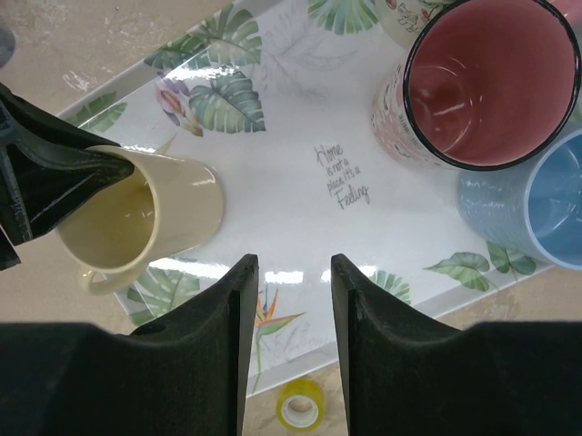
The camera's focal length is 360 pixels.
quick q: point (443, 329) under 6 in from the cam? Yes
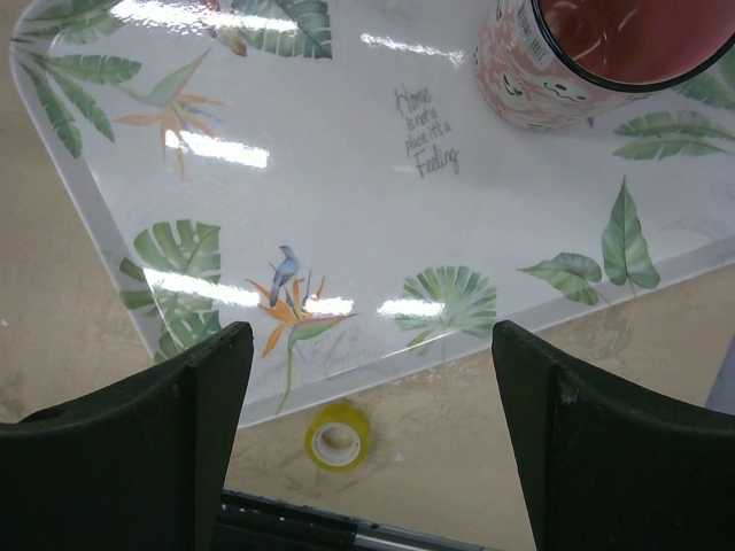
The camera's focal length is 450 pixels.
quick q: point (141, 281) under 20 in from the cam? Yes
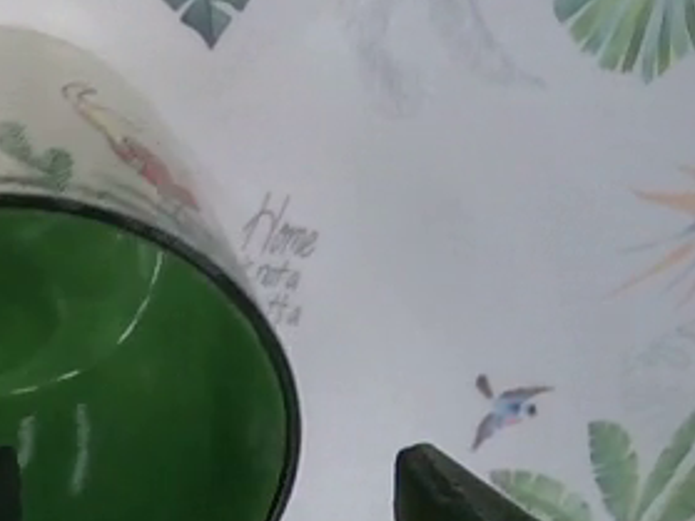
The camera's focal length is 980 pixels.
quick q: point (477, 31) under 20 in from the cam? Yes
